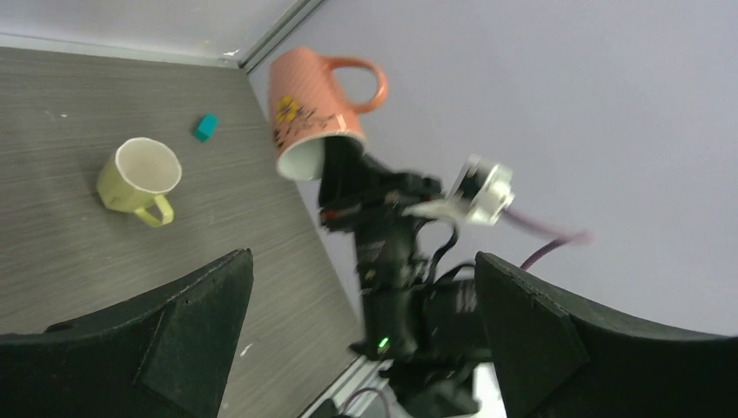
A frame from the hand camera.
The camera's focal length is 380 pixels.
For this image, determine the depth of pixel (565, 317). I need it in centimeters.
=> Its depth is about 8.1 centimeters.
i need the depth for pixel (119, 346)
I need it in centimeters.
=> Its depth is about 6.9 centimeters.
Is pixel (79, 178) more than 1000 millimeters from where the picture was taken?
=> No.
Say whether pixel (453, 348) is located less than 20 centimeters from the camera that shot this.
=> No.
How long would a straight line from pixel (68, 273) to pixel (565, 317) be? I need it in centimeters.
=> It's about 60.4 centimeters.
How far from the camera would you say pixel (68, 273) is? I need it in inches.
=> It's roughly 19.3 inches from the lens.
